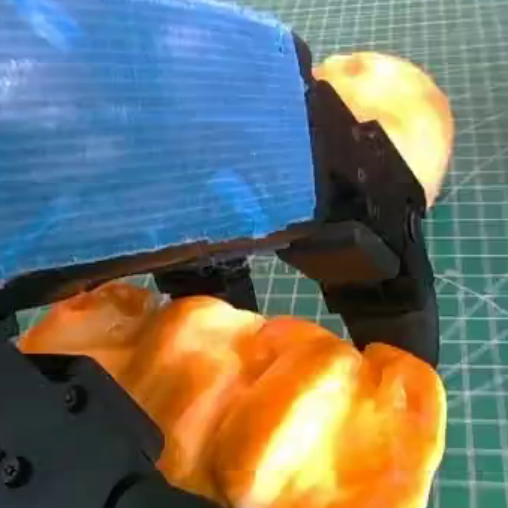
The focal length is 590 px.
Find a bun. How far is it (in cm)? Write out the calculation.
Position in the image: (399, 108)
Endpoints: (352, 53), (448, 162)
Span in the image = sqrt((448 - 352)^2 + (162 - 53)^2) = 145 px
True span: about 5.4 cm
Depth = focal length * true span / span in the image = 590 * 5.4 / 145 = 22.0 cm
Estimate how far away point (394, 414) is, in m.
0.127
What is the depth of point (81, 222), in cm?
6.2
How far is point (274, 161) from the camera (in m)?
0.082
